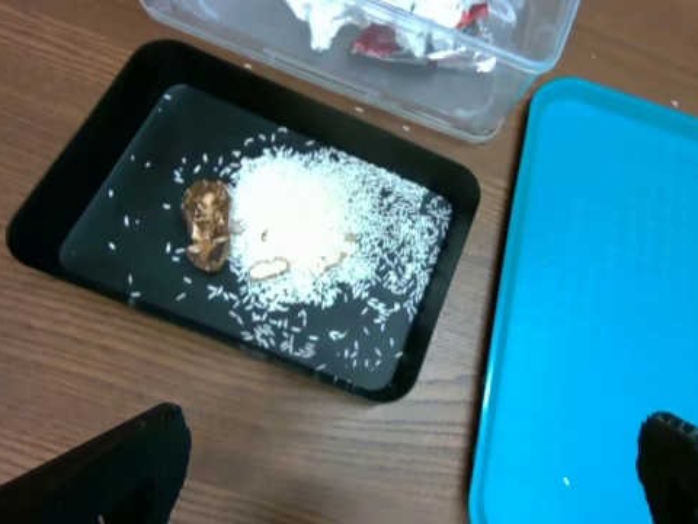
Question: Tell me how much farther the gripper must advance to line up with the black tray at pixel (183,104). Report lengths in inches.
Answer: Approx. 12.3 in

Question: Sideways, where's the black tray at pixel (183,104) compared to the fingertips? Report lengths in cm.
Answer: Left by 18.2 cm

